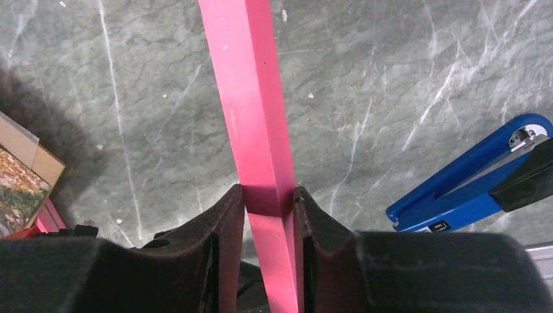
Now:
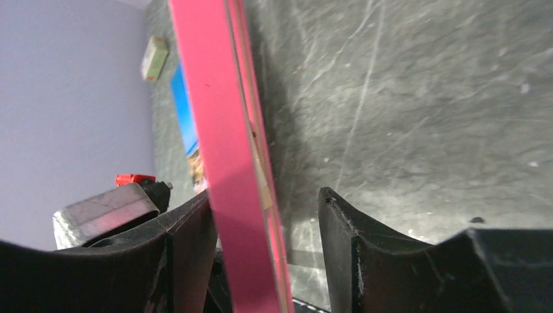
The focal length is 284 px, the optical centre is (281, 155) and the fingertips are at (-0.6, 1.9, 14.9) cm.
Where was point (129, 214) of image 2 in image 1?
out of view
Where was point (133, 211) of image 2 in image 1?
out of view
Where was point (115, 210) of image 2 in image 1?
out of view
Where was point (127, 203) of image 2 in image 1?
out of view
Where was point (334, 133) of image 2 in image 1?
[93, 110]
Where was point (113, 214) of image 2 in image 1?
out of view
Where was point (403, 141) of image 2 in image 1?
[185, 100]
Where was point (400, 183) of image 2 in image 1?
[199, 149]
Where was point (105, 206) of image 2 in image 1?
out of view
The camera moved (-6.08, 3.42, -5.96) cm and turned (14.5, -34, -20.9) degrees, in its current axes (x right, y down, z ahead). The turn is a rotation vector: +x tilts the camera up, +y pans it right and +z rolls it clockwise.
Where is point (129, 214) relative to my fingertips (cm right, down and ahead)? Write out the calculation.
Same point in image 1: out of view, so can't triangulate
Estimated depth: about 14.5 cm
Right of the camera = (x - centre x) * depth / focal length = (129 - 281) * 14.5 / 284 = -7.8 cm
Down from the camera = (y - centre y) * depth / focal length = (214 - 155) * 14.5 / 284 = 3.0 cm
Offset = (right, down, depth) - fingertips = (-7.8, 3.0, 14.5) - (-0.6, 1.9, 14.9) = (-7.2, 1.1, -0.4) cm
Would the fingertips close on that exact spot? no
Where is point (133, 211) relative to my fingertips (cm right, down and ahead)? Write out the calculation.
Same point in image 1: out of view, so can't triangulate
Estimated depth: about 14.7 cm
Right of the camera = (x - centre x) * depth / focal length = (133 - 281) * 14.7 / 284 = -7.7 cm
Down from the camera = (y - centre y) * depth / focal length = (211 - 155) * 14.7 / 284 = 2.9 cm
Offset = (right, down, depth) - fingertips = (-7.7, 2.9, 14.7) - (-0.6, 1.9, 14.9) = (-7.1, 1.0, -0.2) cm
Would the fingertips close on that exact spot? no
